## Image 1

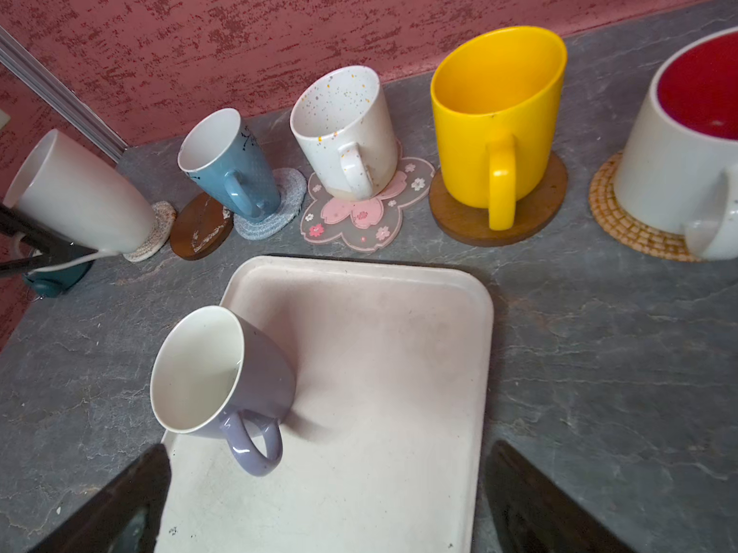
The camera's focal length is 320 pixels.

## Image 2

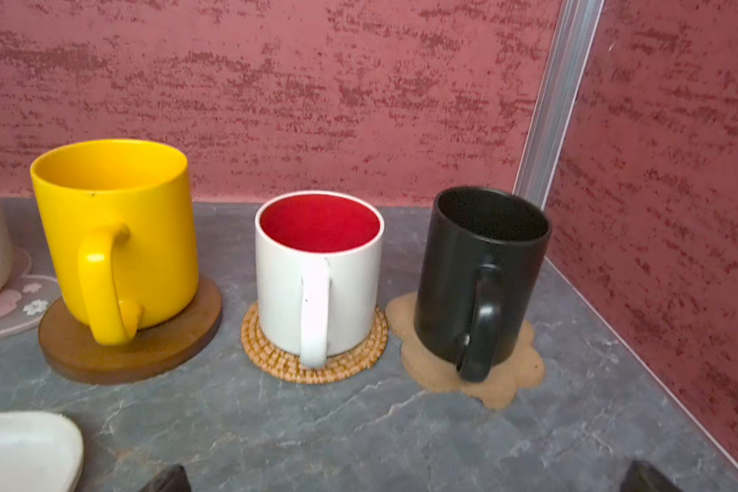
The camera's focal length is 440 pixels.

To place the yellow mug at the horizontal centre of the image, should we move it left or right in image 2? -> Right
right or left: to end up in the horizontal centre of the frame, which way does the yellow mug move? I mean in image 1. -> Left
